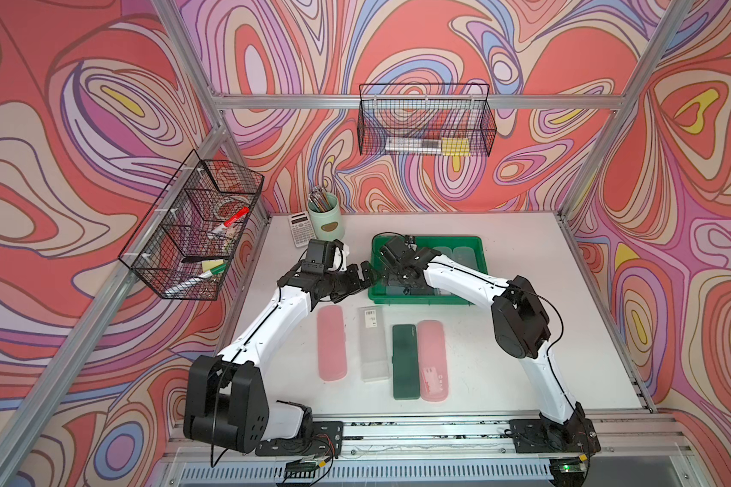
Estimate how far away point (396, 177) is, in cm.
115.0
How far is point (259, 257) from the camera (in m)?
1.11
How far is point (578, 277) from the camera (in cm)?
105.6
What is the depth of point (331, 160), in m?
1.09
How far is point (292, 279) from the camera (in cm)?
60.8
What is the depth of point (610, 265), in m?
1.01
